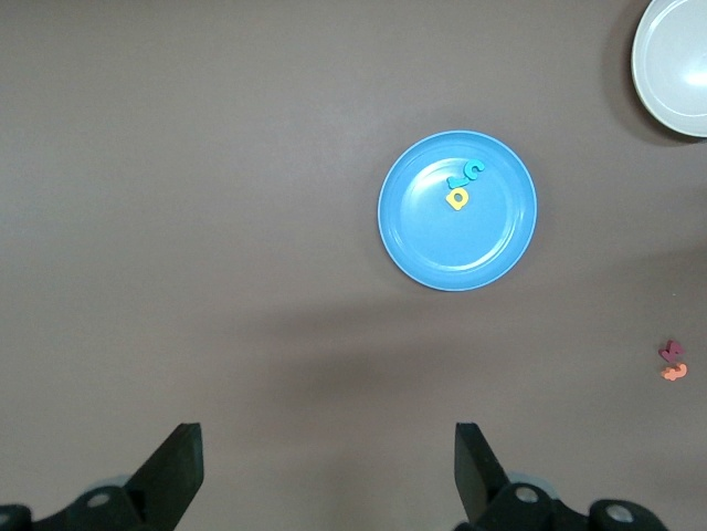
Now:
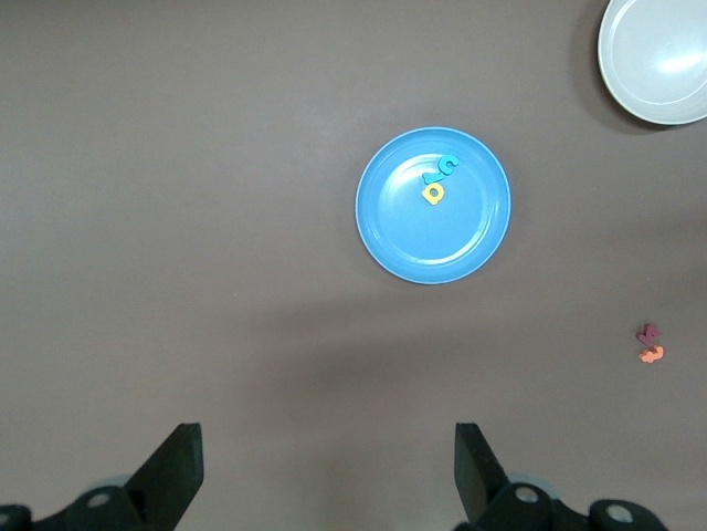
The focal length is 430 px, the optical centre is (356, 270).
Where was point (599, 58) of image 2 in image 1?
[632, 67]
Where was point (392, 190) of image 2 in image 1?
[415, 194]
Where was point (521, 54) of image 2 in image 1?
[553, 60]
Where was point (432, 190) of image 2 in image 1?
[456, 195]
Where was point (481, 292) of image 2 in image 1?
[501, 301]
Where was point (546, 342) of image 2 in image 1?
[566, 355]
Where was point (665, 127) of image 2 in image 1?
[698, 140]
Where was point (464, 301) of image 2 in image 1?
[484, 310]
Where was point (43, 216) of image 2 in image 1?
[57, 206]
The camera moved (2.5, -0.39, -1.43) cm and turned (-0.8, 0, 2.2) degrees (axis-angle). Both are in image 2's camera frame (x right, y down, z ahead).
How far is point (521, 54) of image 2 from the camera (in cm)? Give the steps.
In image 1: (553, 60)
Lens distortion: small
Without the rotation = (553, 60) rotated by (0.8, 0, -2.2) degrees = (546, 45)
Disparity in x = 546 − 521 = 25 px
Pixels from centre = 546 − 356 = 190 px
Depth = (focal length × move right − pixels from centre × move ahead) / disparity = (430 × 2.5 − 190 × (-1.43)) / 25 = (1075 − (-271.7)) / 25 = 1346.7 / 25 = 53.9 cm
